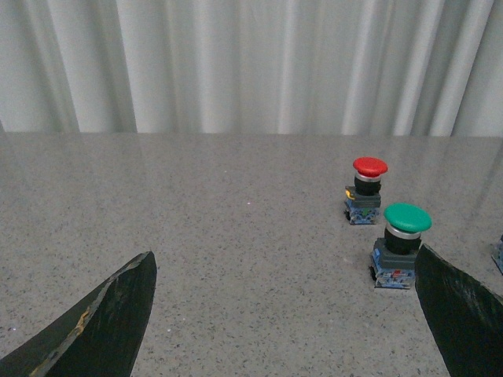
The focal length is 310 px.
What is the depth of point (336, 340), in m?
0.25
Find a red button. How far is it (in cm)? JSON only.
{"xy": [369, 166], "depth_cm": 35.3}
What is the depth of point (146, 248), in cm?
34.5
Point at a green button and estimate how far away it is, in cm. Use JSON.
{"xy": [407, 217], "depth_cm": 26.8}
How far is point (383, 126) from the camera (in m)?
0.68
